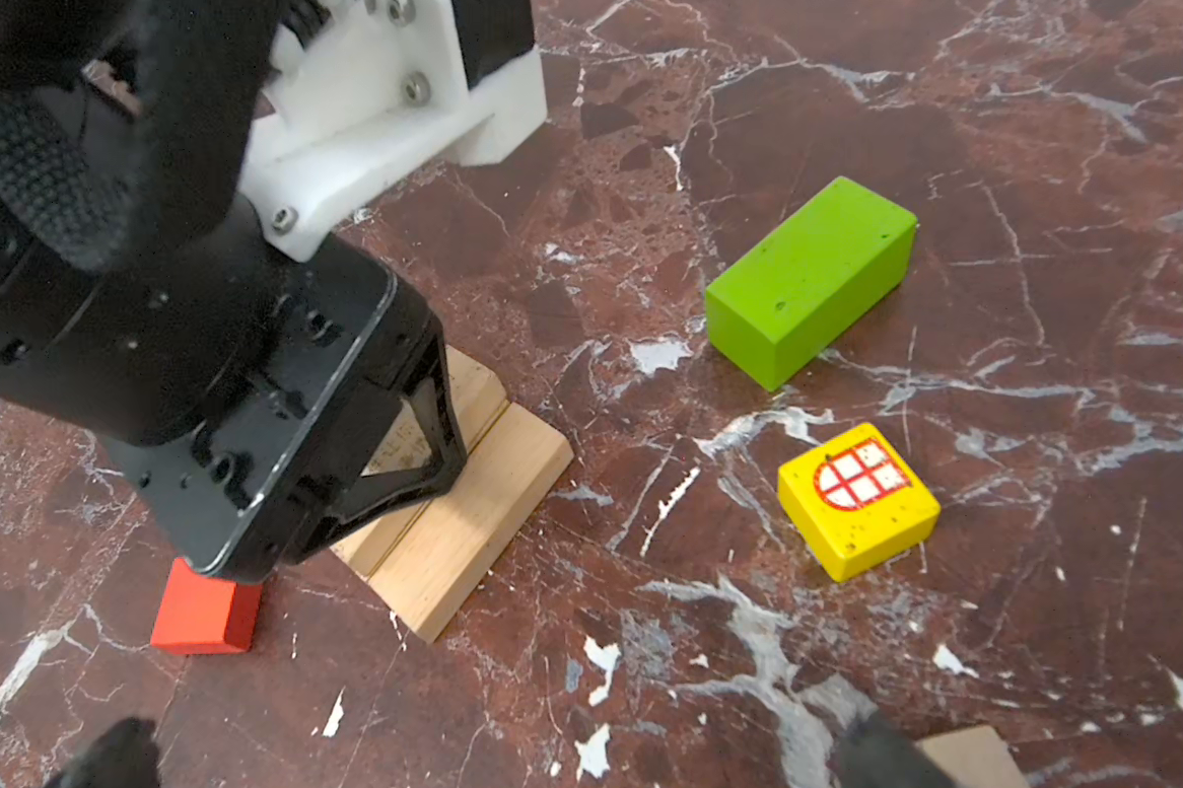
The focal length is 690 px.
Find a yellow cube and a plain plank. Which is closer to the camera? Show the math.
Yellow cube: at (856, 501), depth ~ 18.5 cm
Plain plank: at (430, 573), depth ~ 21.9 cm
Compare the depths: 18.5 < 21.9
Closer: yellow cube
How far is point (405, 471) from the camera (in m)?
0.204
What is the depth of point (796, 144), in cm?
28.2
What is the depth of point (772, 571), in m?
0.201
